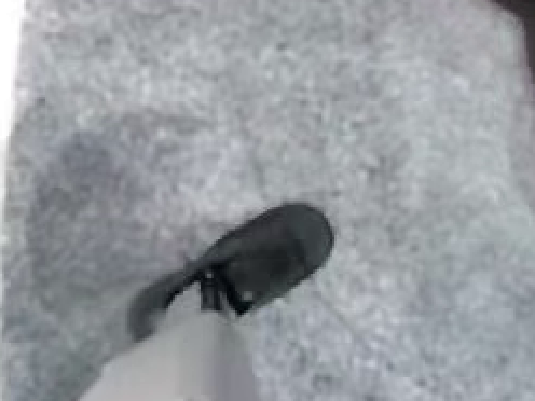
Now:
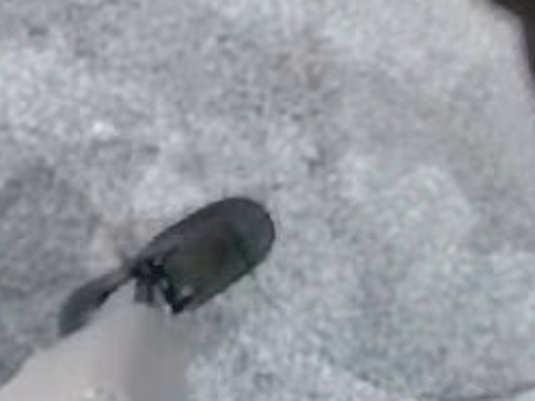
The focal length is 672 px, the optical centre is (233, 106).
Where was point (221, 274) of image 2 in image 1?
[281, 279]
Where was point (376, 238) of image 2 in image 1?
[436, 247]
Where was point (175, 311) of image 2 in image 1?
[239, 314]
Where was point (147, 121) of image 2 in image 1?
[209, 128]
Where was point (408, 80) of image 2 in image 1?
[472, 88]
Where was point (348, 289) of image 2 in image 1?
[407, 297]
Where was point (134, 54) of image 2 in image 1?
[196, 63]
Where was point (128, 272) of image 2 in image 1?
[192, 275]
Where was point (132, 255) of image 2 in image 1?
[195, 258]
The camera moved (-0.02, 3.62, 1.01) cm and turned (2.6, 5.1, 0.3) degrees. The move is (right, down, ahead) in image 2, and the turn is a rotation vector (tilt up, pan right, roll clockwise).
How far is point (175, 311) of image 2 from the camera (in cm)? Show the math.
Match in image 1: (239, 314)
Lens distortion: small
Without the rotation = (239, 314) rotated by (-2.6, -5.1, -0.3) degrees = (180, 349)
Parallax in y = 349 - 311 = 38 px
Pixels from centre = 349 - 106 = 243 px
Depth = (focal length * move down - pixels from centre * move ahead) / parallax = (672 * 3.62 - 243 * 1.01) / 38 = (2432.64 - 245.43) / 38 = 2187.21 / 38 = 57.6 cm
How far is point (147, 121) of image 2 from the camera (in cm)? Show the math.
Match in image 1: (209, 128)
Lens distortion: small
Without the rotation = (209, 128) rotated by (-2.6, -5.1, -0.3) degrees = (149, 159)
Parallax in y = 159 - 121 = 38 px
Pixels from centre = 159 - 106 = 53 px
Depth = (focal length * move down - pixels from centre * move ahead) / parallax = (672 * 3.62 - 53 * 1.01) / 38 = (2432.64 - 53.53) / 38 = 2379.11 / 38 = 62.6 cm
